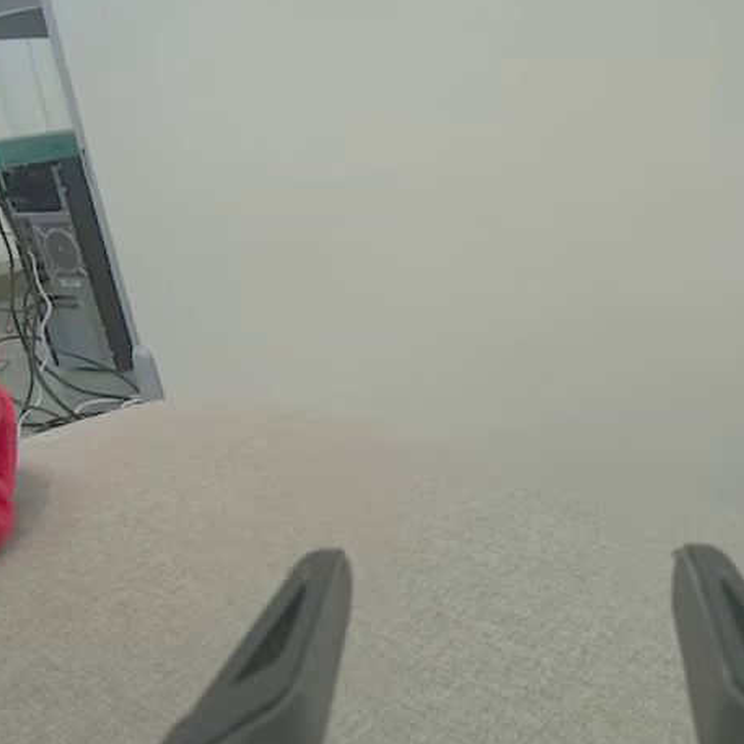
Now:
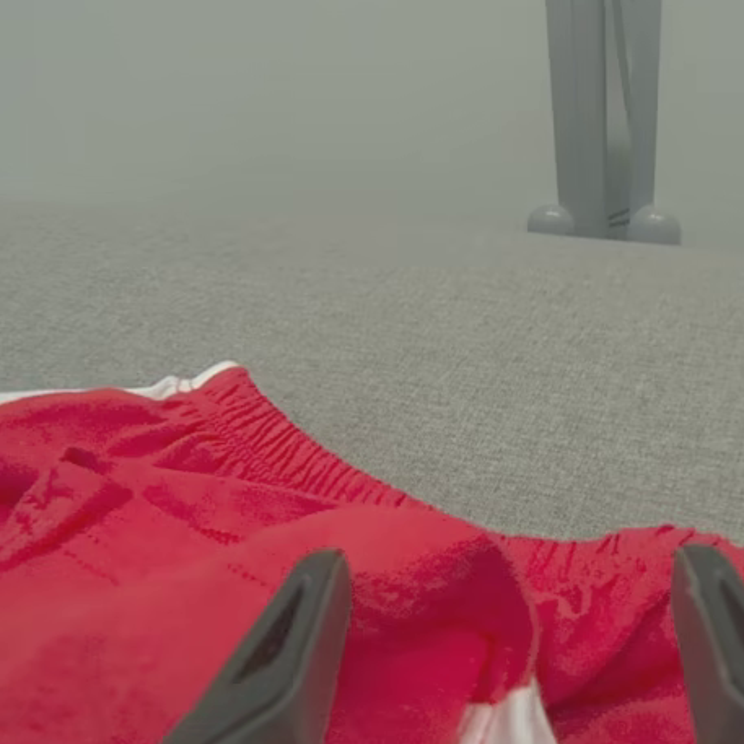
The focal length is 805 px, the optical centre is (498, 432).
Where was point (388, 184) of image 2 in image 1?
[654, 451]
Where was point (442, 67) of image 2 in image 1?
[731, 361]
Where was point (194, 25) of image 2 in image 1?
[513, 296]
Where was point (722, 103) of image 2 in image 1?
out of view
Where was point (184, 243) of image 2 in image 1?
[523, 491]
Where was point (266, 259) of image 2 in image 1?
[602, 520]
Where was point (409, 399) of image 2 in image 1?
out of view
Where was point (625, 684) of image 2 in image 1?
out of view
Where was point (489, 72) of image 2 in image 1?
out of view
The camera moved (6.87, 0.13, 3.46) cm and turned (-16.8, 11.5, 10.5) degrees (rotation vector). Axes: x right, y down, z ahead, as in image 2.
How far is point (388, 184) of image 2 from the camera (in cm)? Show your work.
Match in image 1: (654, 451)
Lens distortion: small
Without the rotation = (654, 451) rotated by (16.8, -11.5, -10.5) degrees = (472, 197)
Shift in x = 472 - 388 = 84 px
Pixels from centre = 472 - 498 = -26 px
Depth = (focal length × move right - pixels from centre × move ahead) / shift = (805 × 6.87 - (-26) × 3.46) / 84 = (5530.35 - (-89.96)) / 84 = 5620.31 / 84 = 66.9 cm
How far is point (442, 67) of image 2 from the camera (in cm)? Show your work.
Match in image 1: (731, 361)
Lens distortion: small
Without the rotation = (731, 361) rotated by (16.8, -11.5, -10.5) degrees = (535, 88)
Shift in x = 535 - 442 = 93 px
Pixels from centre = 535 - 498 = 37 px
Depth = (focal length × move right - pixels from centre × move ahead) / shift = (805 × 6.87 - 37 × 3.46) / 93 = (5530.35 - 128.02) / 93 = 5402.33 / 93 = 58.1 cm
